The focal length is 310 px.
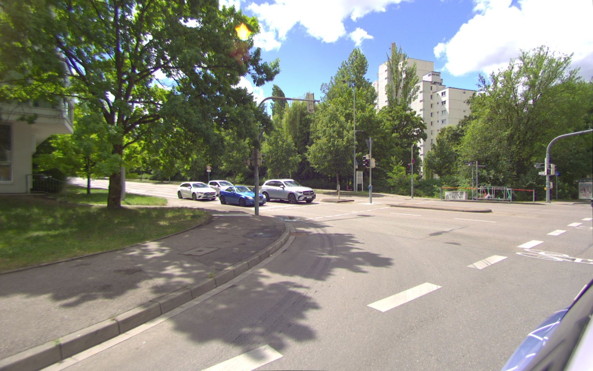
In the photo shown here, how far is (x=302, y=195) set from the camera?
20635 millimetres

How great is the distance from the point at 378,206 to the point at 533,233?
8.93 meters

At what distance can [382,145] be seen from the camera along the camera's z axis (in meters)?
35.3

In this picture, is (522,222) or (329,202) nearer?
(522,222)

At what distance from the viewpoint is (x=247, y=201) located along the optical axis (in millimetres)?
19508

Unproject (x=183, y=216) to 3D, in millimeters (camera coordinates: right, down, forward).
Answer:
(-3905, 1212, 11027)

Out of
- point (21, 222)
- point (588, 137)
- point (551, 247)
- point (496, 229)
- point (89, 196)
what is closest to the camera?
point (551, 247)

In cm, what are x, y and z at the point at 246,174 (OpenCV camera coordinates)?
(-784, -117, 5168)

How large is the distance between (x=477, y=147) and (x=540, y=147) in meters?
5.50

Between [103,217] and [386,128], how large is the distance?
31.6m

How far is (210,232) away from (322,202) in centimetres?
1364

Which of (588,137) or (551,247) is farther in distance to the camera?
(588,137)

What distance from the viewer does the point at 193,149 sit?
16194mm

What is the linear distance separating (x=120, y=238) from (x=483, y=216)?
13402 millimetres

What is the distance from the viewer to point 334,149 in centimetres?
2909

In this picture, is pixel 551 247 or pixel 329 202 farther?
pixel 329 202

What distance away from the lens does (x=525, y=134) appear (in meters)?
33.2

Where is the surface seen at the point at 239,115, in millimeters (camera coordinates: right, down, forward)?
(-1921, -2292, 11020)

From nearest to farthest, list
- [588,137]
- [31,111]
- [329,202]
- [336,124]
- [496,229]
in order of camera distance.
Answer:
[496,229], [31,111], [329,202], [336,124], [588,137]

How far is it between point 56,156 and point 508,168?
146 feet

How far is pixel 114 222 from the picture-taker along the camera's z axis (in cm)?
889

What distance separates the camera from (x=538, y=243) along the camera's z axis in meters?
7.83

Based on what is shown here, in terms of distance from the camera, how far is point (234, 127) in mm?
11994
